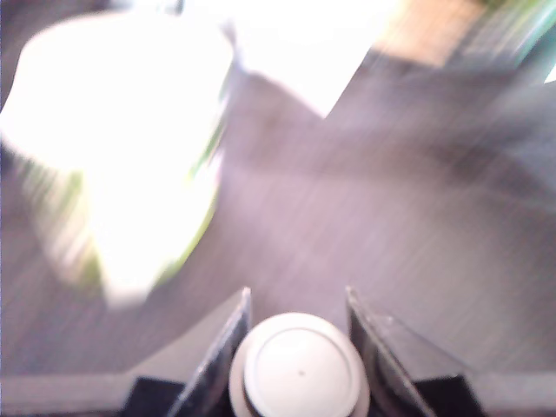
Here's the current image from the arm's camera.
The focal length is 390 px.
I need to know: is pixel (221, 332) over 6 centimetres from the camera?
yes

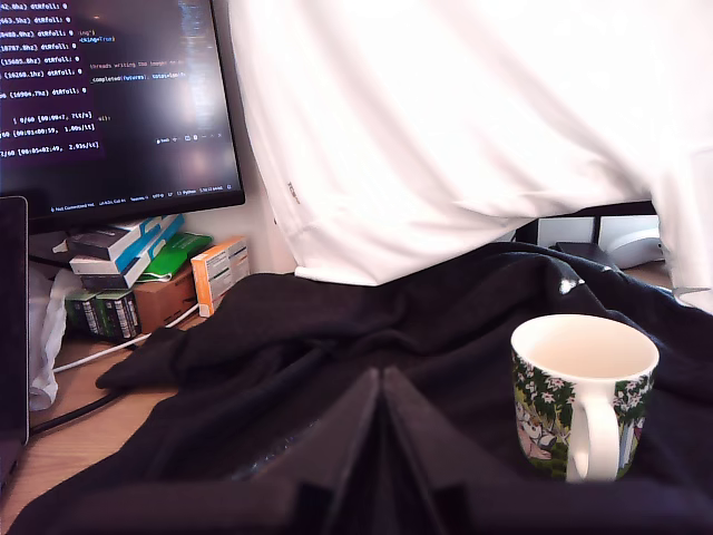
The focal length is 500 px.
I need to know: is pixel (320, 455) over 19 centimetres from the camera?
no

